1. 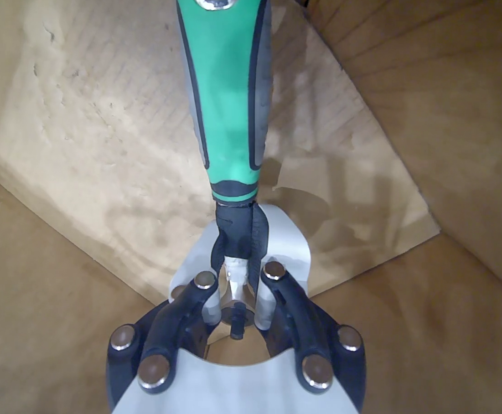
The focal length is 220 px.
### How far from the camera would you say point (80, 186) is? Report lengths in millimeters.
Around 149 mm

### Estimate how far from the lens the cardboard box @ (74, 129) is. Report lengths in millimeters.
Around 130 mm

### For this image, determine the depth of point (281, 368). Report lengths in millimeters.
Around 59 mm

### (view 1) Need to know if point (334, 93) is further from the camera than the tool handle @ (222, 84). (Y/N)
Y

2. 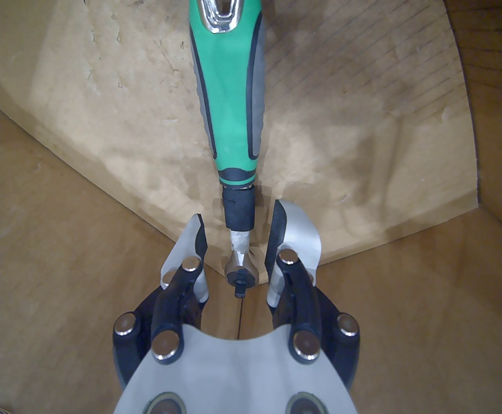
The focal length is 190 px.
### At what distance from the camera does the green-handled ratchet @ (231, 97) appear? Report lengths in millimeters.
Around 75 mm

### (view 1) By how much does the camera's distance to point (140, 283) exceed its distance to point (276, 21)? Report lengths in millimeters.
Around 88 mm

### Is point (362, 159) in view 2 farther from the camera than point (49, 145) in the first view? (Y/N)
N

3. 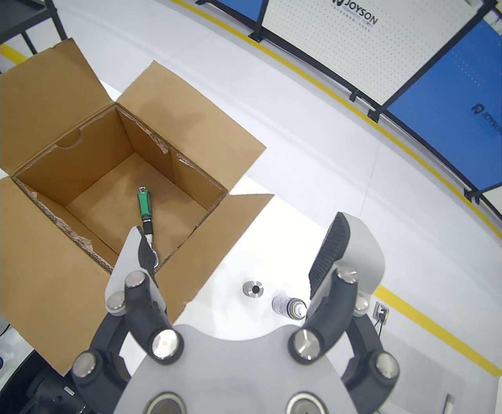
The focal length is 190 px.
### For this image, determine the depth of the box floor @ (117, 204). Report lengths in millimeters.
Around 464 mm

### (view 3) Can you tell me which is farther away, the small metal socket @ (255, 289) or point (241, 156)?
The small metal socket @ (255, 289)

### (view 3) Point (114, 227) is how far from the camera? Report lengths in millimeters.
Around 444 mm

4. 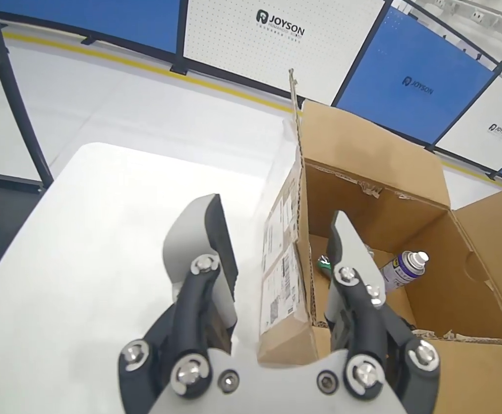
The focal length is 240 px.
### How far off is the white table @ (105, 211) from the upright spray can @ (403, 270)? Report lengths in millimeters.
Around 477 mm

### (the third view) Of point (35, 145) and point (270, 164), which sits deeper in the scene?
Point (270, 164)

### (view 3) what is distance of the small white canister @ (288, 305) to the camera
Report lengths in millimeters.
Around 408 mm

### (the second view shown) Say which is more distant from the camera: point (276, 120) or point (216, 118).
Point (276, 120)

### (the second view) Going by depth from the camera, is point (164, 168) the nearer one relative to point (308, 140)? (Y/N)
N

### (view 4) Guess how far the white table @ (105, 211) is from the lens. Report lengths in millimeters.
Around 388 mm

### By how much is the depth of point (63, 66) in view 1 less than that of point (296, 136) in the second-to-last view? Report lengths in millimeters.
1484 mm

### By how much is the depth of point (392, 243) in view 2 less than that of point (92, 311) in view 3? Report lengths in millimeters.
106 mm

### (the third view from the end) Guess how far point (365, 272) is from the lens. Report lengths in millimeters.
Around 145 mm

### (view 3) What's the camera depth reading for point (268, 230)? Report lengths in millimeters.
Around 532 mm

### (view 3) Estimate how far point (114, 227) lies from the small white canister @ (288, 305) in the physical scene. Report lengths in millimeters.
Around 432 mm

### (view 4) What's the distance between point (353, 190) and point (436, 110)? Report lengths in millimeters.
Around 2912 mm

